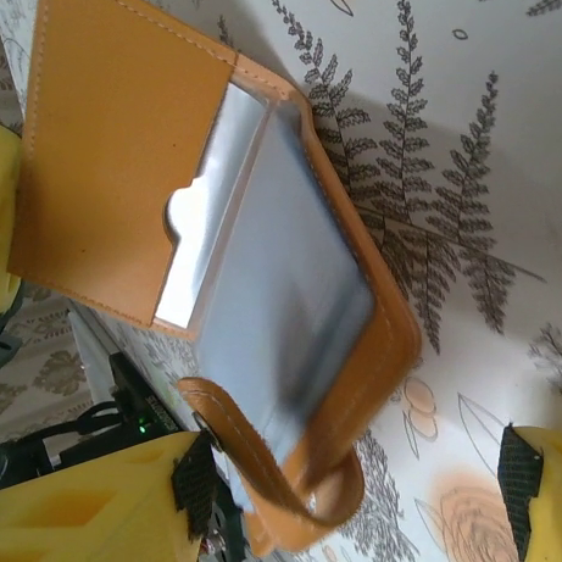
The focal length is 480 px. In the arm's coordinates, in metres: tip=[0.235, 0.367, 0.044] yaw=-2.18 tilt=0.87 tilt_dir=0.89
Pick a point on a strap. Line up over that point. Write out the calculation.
Strap: pixel (252, 457)
Spot straight below the gripper: (457, 387)
Error right in the picture ≈ -0.005 m
Error up in the picture ≈ 0.006 m (measured in the arm's xy plane; from this camera angle, the point appears below the landing spot)
Picture right, in the arm's axes = (cos(yaw), sin(yaw)) = (cos(-2.18), sin(-2.18)) = (-0.572, -0.820)
Picture up, in the arm's axes = (-sin(yaw), cos(yaw)) = (0.820, -0.572)
Move = error right * picture right + error up * picture up = -0.005 * (-0.572, -0.820) + 0.006 * (0.820, -0.572) = (0.008, 0.001) m
Target = tip + move = (0.235, 0.367) + (0.008, 0.001) = (0.243, 0.368) m
Distance to move = sqrt(0.008^2 + 0.001^2) = 0.008 m
Lined up before moving (within 0.02 m)? 0.008 < 0.02, so yes
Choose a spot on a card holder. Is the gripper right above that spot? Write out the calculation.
Card holder: pixel (157, 226)
Spot straight below the gripper: (457, 387)
Error right in the picture ≈ -0.097 m
Error up in the picture ≈ 0.025 m
Picture right, in the arm's axes = (cos(yaw), sin(yaw)) = (cos(-2.18), sin(-2.18)) = (-0.572, -0.820)
Picture up, in the arm's axes = (-sin(yaw), cos(yaw)) = (0.820, -0.572)
Move = error right * picture right + error up * picture up = -0.097 * (-0.572, -0.820) + 0.025 * (0.820, -0.572) = (0.076, 0.065) m
Target = tip + move = (0.235, 0.367) + (0.076, 0.065) = (0.311, 0.432) m
Distance to move = sqrt(0.076^2 + 0.065^2) = 0.100 m
Lined up (within 0.02 m)? 0.100 >= 0.02, so no
